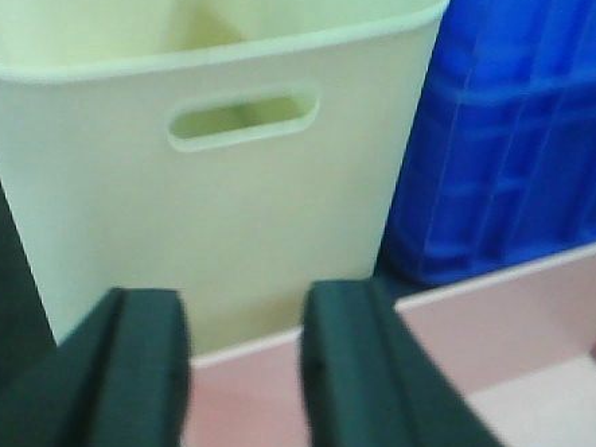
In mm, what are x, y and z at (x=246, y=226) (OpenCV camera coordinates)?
(-29, 2, 376)

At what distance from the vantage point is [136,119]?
0.295 meters

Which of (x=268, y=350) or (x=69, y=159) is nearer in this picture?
(x=69, y=159)

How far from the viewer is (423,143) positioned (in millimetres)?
454

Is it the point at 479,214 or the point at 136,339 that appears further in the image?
the point at 479,214

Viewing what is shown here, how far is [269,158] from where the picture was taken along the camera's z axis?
344 millimetres

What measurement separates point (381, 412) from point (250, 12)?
1.817ft

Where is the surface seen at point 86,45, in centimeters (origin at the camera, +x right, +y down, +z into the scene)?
(-20.4, -17.2, 62.0)

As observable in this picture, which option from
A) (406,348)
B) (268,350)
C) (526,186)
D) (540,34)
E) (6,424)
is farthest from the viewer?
(526,186)

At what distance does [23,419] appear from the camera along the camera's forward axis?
0.073m

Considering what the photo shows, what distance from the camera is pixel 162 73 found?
282 millimetres

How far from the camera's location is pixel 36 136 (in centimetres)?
29.1

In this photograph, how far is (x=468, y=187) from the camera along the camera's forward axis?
472 mm

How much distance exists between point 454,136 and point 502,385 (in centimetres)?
15.8

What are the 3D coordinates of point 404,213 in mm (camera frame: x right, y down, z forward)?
(79, -8, 507)

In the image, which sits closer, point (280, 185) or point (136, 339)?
point (136, 339)

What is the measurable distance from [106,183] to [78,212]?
2.4cm

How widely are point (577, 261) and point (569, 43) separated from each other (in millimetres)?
130

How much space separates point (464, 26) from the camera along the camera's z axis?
1.265 feet

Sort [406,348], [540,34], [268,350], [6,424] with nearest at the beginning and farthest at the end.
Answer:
[6,424] → [406,348] → [268,350] → [540,34]

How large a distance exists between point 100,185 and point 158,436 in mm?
255

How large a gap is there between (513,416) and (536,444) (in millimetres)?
20

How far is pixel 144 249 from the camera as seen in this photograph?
14.07 inches
